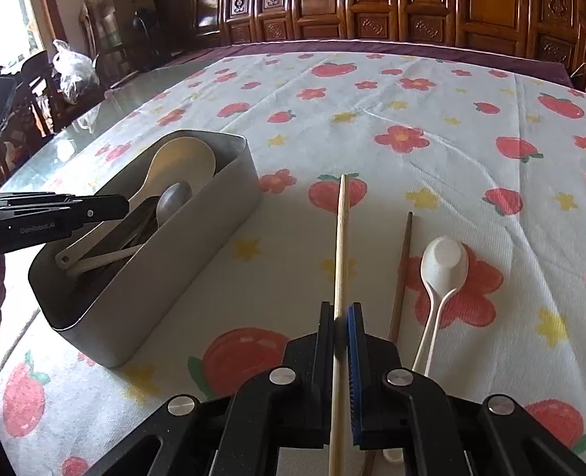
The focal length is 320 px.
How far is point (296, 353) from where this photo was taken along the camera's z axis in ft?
0.295

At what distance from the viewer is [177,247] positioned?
212mm

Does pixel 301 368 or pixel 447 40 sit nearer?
pixel 301 368

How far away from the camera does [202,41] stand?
1.556m

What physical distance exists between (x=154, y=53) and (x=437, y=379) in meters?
2.004

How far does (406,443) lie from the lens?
0.191 ft

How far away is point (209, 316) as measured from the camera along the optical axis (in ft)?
0.689

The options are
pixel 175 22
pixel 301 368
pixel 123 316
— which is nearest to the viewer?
pixel 301 368

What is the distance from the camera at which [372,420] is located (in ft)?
0.203

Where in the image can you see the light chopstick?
(340, 246)

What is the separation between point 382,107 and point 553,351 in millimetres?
333

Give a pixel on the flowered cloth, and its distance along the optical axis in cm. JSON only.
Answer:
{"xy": [499, 116], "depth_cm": 31.6}

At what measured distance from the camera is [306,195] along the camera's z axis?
276mm

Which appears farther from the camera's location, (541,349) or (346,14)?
(346,14)

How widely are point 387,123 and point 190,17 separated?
1.802 metres

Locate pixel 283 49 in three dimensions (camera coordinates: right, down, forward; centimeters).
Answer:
(-6.0, -74.9, 113.6)

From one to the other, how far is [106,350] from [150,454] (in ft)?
0.517

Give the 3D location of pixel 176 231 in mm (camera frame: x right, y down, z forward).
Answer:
(-78, -4, 207)

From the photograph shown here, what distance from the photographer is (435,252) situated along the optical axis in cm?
18.3
